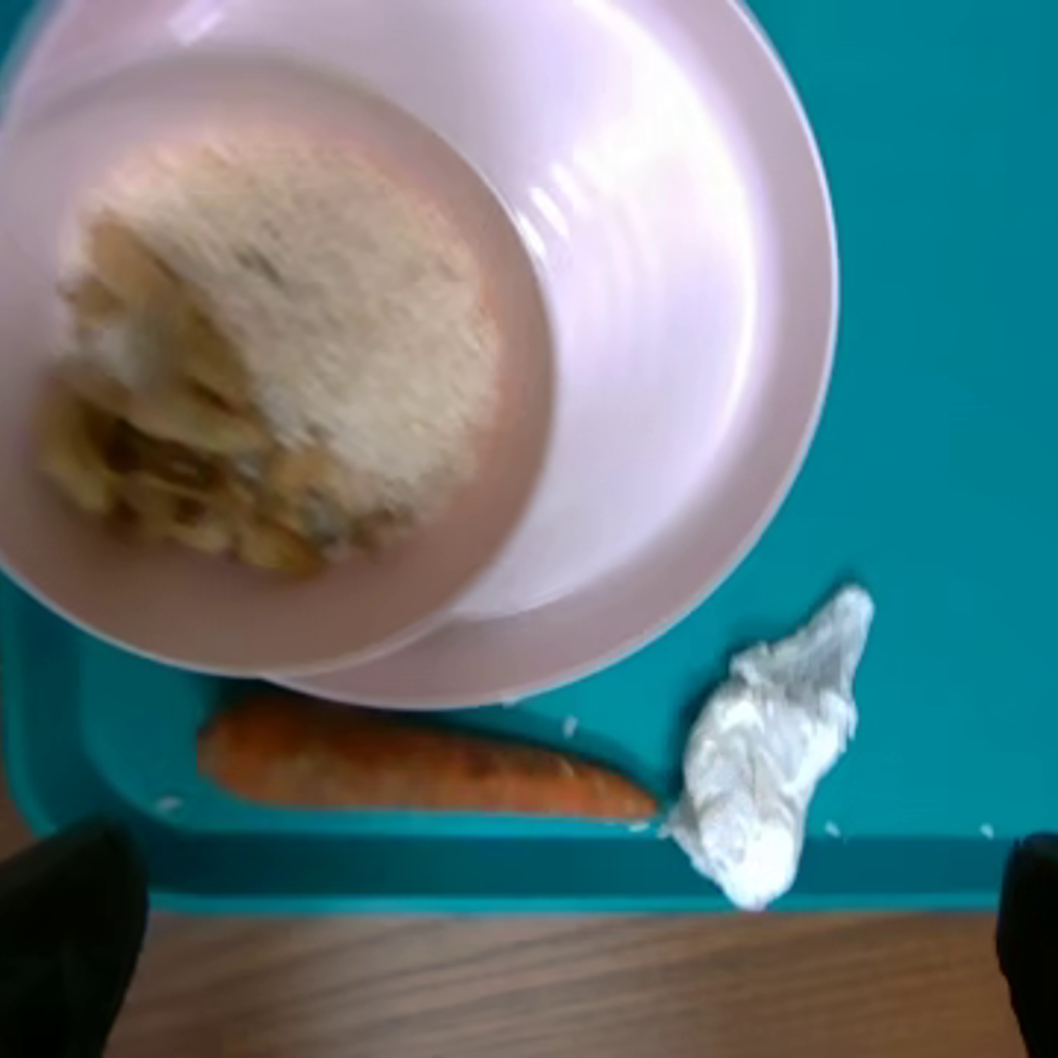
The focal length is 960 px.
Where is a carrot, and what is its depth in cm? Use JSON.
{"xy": [301, 753], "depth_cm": 23.1}
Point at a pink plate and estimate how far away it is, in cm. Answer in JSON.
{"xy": [615, 107], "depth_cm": 21.8}
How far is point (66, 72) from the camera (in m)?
0.188
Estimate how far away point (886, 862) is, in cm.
29.4
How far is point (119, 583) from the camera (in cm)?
19.8
